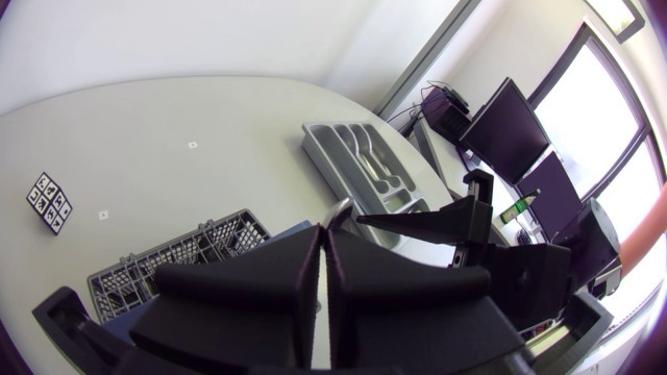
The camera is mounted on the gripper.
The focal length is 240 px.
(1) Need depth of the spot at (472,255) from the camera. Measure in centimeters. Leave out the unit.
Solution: 13.3
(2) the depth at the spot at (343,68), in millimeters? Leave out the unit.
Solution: 954
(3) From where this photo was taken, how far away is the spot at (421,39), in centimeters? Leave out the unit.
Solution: 105.5
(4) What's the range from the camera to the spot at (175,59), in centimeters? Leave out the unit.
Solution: 50.0
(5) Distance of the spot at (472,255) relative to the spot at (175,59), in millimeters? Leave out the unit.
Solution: 721
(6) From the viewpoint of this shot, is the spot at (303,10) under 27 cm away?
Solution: Nope
